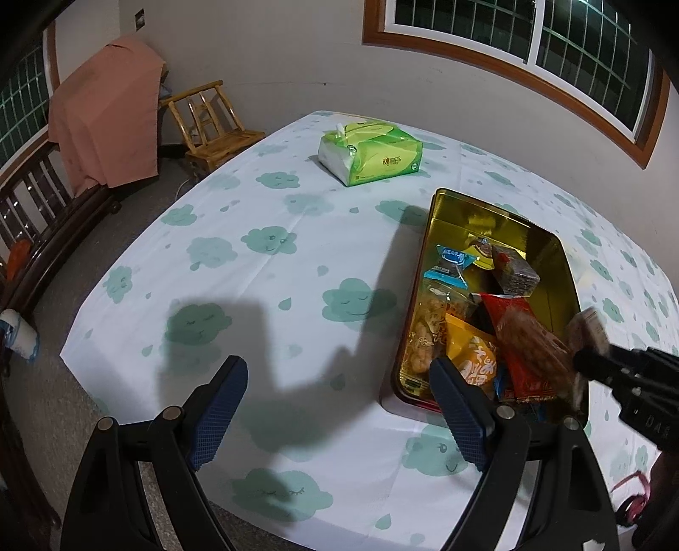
estimated depth of the point at (329, 101) (cm) ... 107.4
more distant: the point at (347, 152) or the point at (275, 144) ... point at (275, 144)
the point at (393, 202) depth estimate (cm) ... 32.0
the point at (226, 159) distance to camera (cm) ... 110.4
depth reading for the point at (242, 488) (cm) ... 13.5
the point at (245, 306) distance to camera (cm) ... 22.5
